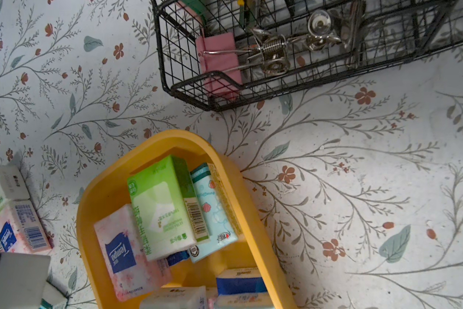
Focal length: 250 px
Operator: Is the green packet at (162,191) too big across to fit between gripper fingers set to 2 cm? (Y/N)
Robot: Y
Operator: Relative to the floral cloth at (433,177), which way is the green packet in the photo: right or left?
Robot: Left
